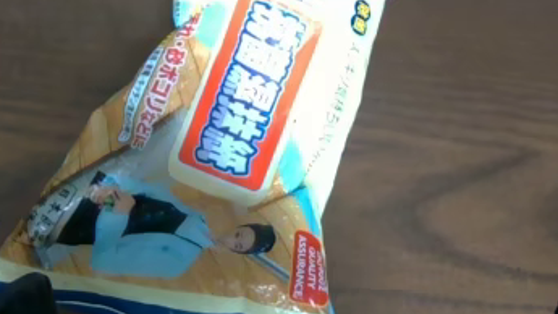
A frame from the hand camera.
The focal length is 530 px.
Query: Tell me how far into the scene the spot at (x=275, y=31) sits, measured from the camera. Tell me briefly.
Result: It's 0.234 m away.
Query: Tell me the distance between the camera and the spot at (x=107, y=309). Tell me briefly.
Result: I'd estimate 0.203 m.
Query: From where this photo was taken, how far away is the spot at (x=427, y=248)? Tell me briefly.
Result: Looks like 0.269 m.
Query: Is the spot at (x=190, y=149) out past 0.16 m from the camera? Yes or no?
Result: Yes
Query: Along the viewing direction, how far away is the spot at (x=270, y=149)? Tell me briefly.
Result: That's 0.232 m.
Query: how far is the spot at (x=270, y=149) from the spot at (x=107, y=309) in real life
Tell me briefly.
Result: Best guess: 0.090 m.
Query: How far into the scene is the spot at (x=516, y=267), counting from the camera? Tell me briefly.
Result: The spot at (x=516, y=267) sits about 0.278 m away.
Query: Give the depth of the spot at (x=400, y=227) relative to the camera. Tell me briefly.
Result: The spot at (x=400, y=227) sits about 0.270 m away.
